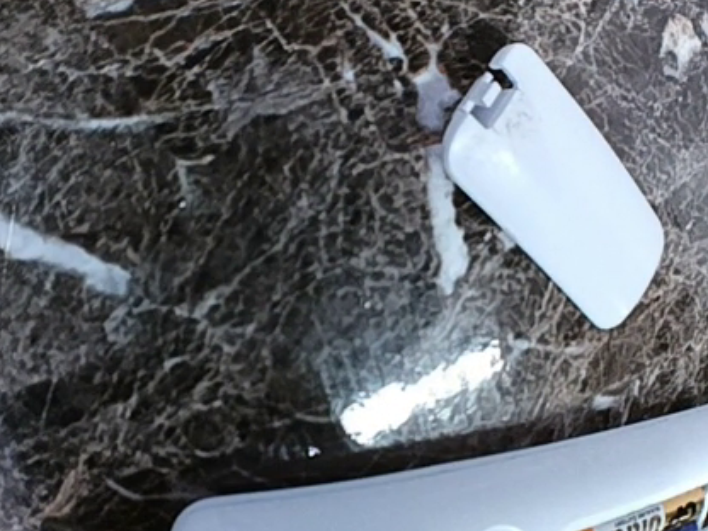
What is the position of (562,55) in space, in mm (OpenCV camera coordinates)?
(40, -40, 101)

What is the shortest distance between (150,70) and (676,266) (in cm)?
11.6

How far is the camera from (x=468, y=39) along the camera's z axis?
0.09m

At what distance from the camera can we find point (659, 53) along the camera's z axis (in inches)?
4.34

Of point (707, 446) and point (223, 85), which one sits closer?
point (223, 85)

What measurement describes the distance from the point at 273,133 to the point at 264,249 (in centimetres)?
1.8

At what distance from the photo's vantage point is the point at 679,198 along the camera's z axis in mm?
119

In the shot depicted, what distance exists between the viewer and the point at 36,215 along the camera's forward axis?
7.6cm

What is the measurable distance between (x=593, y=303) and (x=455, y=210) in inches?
1.45

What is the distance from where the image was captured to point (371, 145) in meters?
0.09

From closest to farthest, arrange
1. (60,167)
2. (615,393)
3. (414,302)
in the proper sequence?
(60,167) < (414,302) < (615,393)

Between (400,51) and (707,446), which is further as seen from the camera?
(707,446)

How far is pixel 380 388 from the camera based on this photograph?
0.10m

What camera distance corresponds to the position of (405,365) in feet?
0.33

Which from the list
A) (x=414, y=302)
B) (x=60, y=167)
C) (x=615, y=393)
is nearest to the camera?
(x=60, y=167)

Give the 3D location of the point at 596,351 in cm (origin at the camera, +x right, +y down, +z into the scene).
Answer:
(5.2, 1.8, 11.8)

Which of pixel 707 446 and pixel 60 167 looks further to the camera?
pixel 707 446

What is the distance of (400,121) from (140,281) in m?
0.05

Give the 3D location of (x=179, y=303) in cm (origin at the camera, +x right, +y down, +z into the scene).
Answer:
(-2.6, 0.6, 8.6)

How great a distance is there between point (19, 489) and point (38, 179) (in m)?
0.05

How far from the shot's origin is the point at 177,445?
9.0 cm

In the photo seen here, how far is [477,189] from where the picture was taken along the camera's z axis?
0.09m

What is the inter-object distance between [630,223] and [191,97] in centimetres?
8.6
